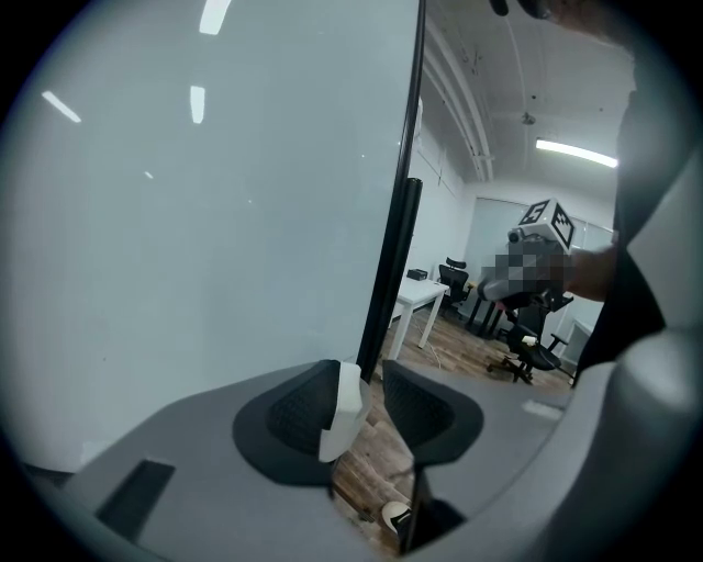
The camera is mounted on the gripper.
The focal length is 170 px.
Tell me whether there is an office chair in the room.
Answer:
Yes, there is a black office chair in the background.
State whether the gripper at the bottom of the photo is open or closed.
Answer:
The gripper is partly open, with a narrow gap between its fingertips.
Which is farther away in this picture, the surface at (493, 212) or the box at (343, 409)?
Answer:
The surface at (493, 212)
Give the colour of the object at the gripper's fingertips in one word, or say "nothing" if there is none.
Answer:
White
